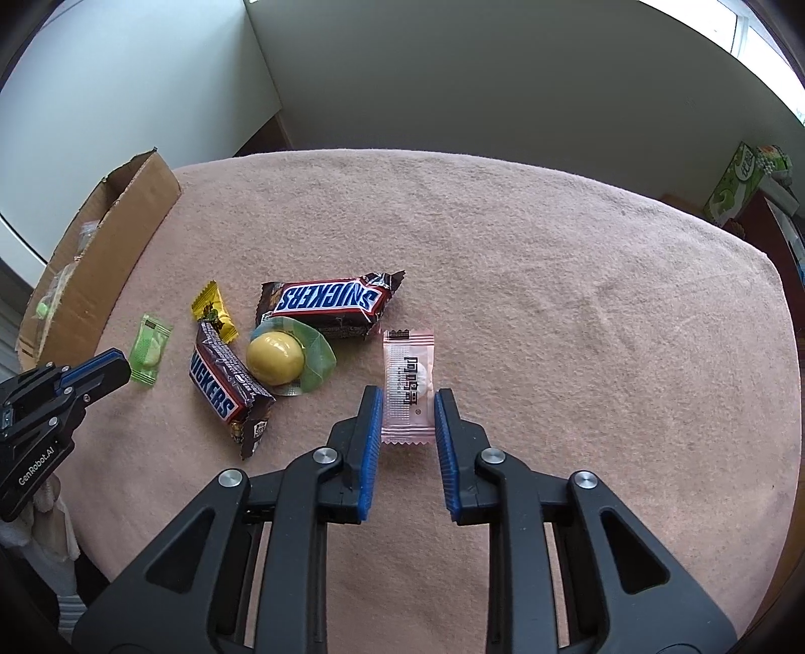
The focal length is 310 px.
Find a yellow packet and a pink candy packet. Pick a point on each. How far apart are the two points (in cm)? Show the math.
Yellow packet: pixel (208, 307), depth ≈ 16.8 cm
Pink candy packet: pixel (409, 423), depth ≈ 12.3 cm
Offset in the image plane ≈ 13.5 cm
Depth offset = 16.8 - 12.3 = 4.5 cm
Distance = √(offset in the image plane² + depth offset²) = √(13.5² + 4.5²) = 14.2 cm
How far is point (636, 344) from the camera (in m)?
0.13
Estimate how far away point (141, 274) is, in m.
0.21
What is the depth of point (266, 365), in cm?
13.5
